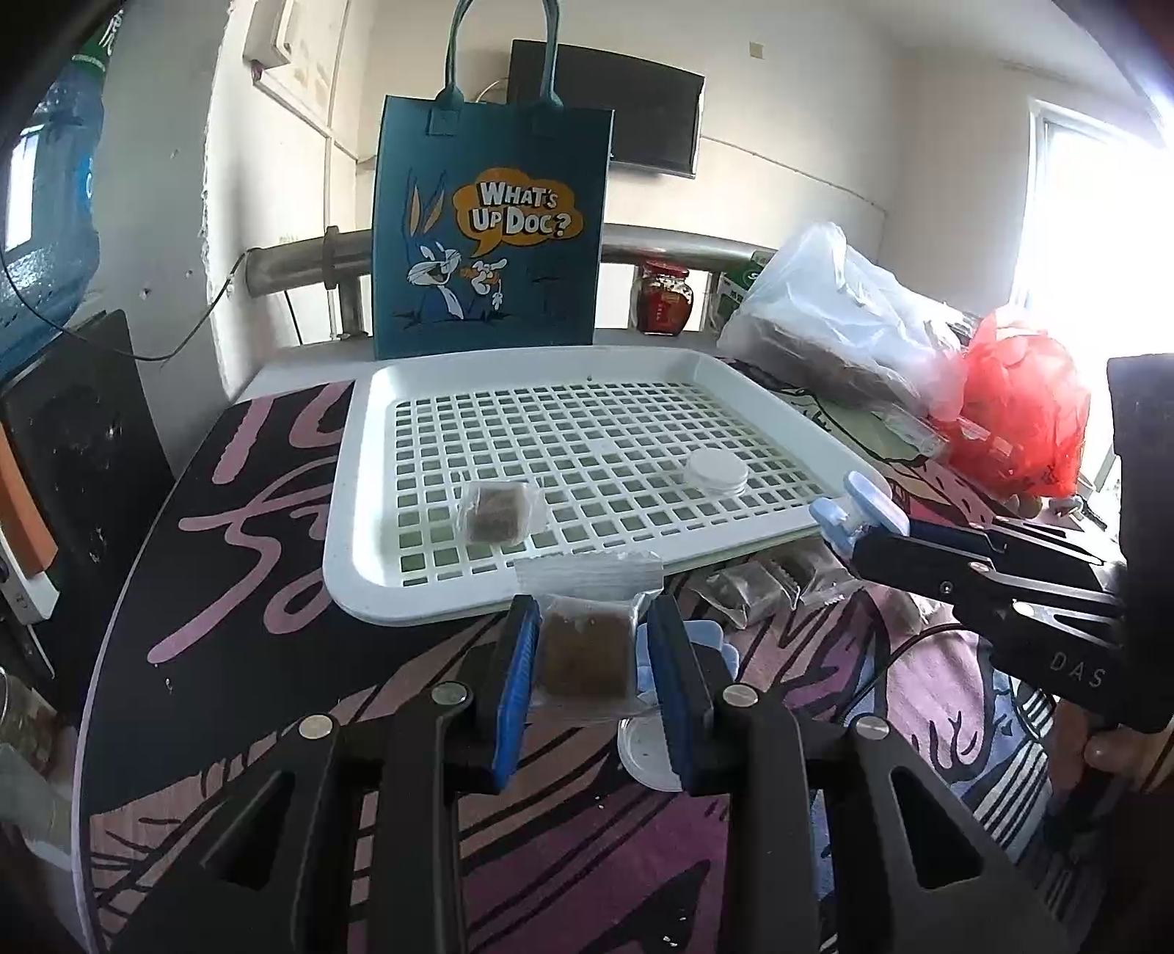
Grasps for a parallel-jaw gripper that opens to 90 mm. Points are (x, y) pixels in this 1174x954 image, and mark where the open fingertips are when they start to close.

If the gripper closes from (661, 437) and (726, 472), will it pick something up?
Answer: No

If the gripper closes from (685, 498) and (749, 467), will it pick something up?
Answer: Yes

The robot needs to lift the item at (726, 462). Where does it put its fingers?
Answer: [[668, 463], [760, 491]]

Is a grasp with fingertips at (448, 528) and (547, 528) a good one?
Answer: Yes

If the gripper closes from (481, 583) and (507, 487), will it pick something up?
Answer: Yes

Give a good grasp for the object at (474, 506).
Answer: [[437, 525], [555, 532]]

